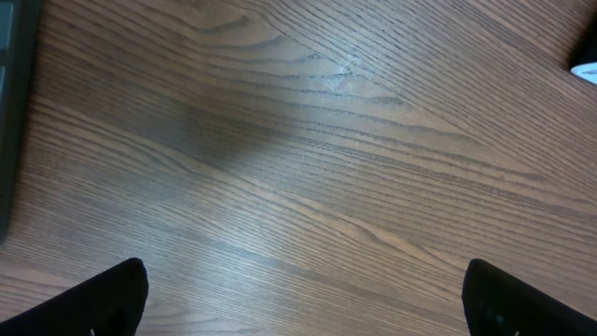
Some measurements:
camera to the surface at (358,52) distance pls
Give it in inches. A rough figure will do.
10 inches or so.
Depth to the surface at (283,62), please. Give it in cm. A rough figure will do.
I'd estimate 24 centimetres.
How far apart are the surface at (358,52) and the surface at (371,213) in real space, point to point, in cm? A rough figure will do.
15 centimetres
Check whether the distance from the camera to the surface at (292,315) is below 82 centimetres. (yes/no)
Yes
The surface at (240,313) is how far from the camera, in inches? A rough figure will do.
I'd say 13 inches.
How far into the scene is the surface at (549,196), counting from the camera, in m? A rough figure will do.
The camera is 0.32 metres from the surface at (549,196).
